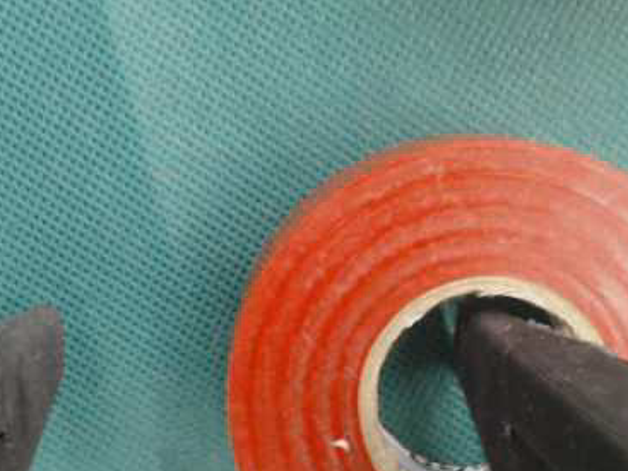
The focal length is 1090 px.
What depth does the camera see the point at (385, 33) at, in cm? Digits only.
16.8
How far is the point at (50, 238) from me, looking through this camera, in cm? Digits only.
16.8
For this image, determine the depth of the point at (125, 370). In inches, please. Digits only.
6.7
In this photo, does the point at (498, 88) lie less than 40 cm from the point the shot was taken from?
Yes.
